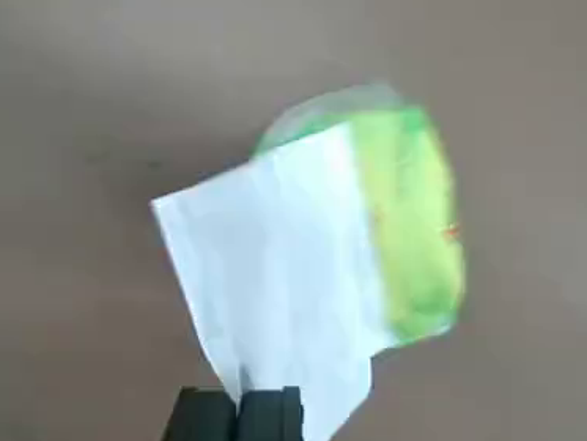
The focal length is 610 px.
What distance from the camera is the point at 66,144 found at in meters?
0.339

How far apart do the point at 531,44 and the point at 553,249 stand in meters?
0.130

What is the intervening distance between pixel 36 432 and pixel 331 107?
268 mm

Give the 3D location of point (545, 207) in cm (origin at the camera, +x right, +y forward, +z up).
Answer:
(16.0, 39.0, 0.9)

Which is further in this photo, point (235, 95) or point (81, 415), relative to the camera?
point (81, 415)

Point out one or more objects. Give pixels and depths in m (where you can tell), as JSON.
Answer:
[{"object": "tissue", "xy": [276, 287]}, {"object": "green wrapper", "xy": [411, 224], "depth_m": 0.335}]

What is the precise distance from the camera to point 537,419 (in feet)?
1.393

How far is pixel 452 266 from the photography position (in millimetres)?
349

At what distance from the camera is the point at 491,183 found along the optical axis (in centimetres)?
38.1

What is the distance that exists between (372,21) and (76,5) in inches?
6.42

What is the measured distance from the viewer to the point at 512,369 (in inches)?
16.25

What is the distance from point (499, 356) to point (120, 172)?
272 millimetres

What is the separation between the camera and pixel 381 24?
0.350 m

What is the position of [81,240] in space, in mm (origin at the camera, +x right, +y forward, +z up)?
(-124, 352, -11)

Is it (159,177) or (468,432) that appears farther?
(468,432)

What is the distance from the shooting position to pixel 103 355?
0.369m

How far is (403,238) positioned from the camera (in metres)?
0.336

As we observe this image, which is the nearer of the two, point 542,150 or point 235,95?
point 235,95
